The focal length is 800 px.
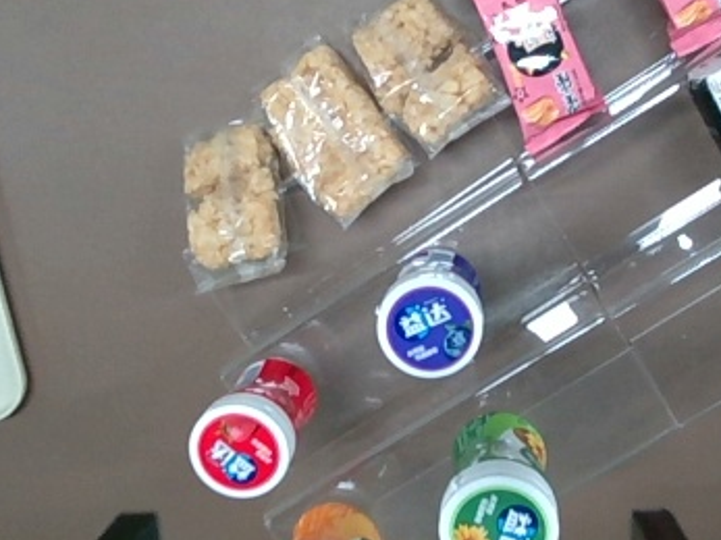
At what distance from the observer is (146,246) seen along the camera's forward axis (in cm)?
61.3

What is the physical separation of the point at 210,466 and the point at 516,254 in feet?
0.832

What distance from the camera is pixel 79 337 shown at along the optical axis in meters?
0.637

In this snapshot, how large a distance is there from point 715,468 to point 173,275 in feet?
1.404

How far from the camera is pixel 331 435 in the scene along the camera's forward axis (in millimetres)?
618

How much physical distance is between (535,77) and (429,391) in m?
0.245

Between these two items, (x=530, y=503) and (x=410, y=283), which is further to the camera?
(x=410, y=283)

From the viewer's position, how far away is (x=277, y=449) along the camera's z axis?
44.1 centimetres

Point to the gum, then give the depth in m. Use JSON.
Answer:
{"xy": [501, 503], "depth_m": 0.360}

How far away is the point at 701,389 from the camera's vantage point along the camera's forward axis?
0.562 m

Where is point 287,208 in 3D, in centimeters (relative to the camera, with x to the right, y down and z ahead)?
(-5.1, -4.5, 58.7)

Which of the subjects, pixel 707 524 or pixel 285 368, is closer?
pixel 285 368

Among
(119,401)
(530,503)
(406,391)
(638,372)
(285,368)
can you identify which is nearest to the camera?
(530,503)

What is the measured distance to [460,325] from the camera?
1.345ft

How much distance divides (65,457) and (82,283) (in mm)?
143

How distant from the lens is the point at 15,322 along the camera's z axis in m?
0.644

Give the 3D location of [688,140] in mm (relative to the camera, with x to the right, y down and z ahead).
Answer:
(227, -90, 529)

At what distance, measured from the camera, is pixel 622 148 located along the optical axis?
53.8cm
